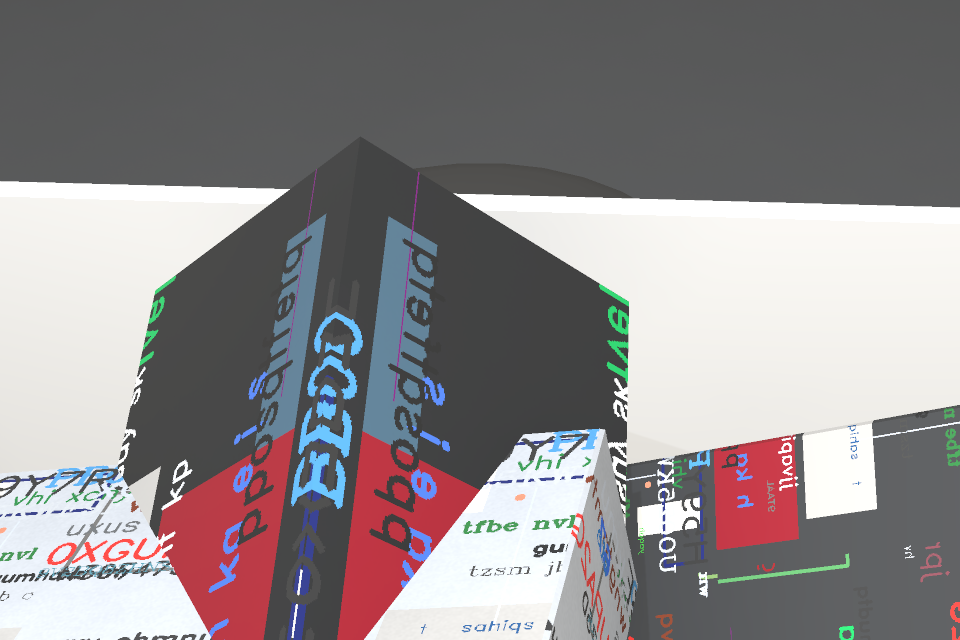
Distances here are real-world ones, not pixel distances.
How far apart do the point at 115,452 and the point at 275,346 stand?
170mm

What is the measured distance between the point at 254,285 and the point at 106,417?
0.142m

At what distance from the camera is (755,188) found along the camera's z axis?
66.1 centimetres

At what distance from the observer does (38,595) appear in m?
0.319

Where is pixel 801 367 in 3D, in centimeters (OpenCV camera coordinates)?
(7.8, 1.2, 42.2)

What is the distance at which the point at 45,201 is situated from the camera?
16.42 inches

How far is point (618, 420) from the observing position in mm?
355

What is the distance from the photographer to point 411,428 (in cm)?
31.3

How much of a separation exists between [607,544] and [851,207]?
11.3 cm

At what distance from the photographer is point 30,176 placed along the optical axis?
2.298ft

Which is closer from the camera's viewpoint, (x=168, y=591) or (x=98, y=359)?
(x=168, y=591)

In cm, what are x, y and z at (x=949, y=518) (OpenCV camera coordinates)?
(8.2, 3.5, 30.6)

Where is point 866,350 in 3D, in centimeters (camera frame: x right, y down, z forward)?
(9.2, 0.7, 41.5)

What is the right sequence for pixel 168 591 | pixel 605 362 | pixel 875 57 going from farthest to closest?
pixel 875 57
pixel 605 362
pixel 168 591

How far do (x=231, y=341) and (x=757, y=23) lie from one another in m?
0.450

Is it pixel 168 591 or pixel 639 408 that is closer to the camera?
pixel 168 591

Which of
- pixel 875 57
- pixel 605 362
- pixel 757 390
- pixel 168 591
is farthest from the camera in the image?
pixel 875 57

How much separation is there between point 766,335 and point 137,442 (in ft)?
0.502

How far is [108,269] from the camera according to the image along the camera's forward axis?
16.95 inches

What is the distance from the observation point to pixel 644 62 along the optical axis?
2.377ft

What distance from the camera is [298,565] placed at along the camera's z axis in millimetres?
283

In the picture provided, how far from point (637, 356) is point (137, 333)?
0.127 meters
